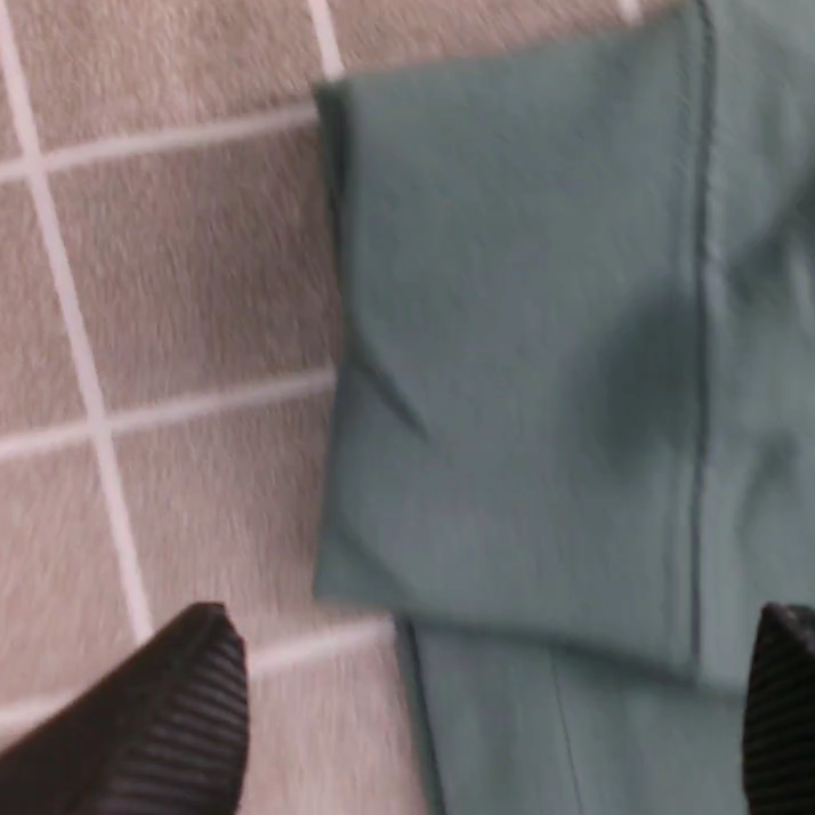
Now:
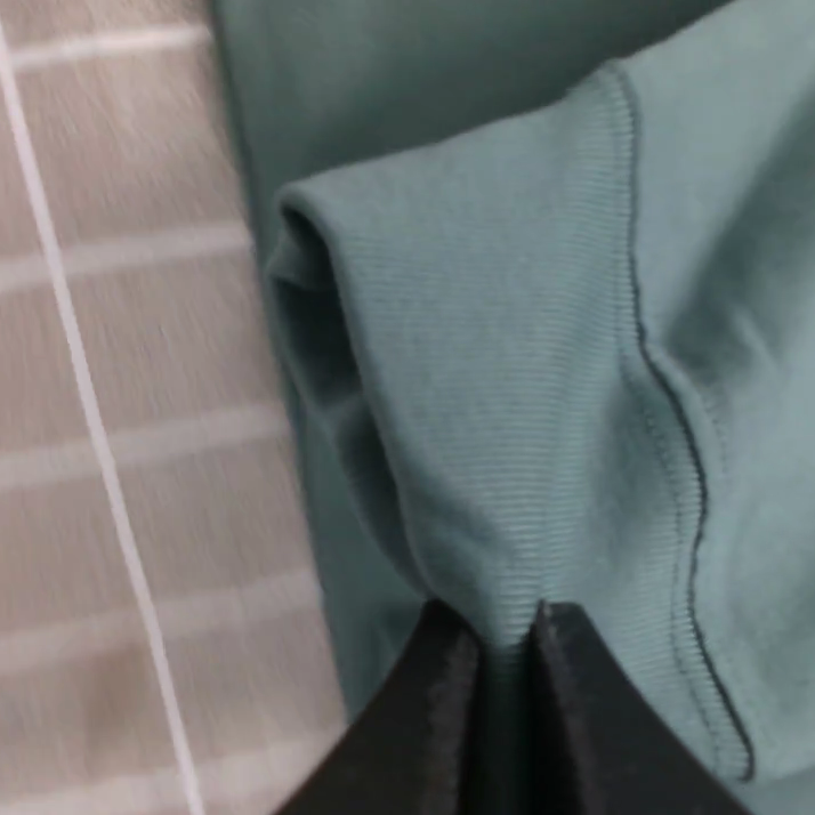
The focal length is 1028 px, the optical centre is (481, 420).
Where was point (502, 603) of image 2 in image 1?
moved
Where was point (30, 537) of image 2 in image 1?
out of view
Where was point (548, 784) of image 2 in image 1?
on the gripper
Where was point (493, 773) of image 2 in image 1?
on the gripper
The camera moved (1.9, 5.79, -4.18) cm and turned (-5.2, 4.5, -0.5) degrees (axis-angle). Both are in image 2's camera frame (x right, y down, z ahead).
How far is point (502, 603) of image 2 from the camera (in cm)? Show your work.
In image 1: it moved, so can't triangulate
Depth ≈ 10.4 cm
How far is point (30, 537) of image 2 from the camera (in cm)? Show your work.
In image 1: out of view, so can't triangulate
Depth ≈ 21.1 cm
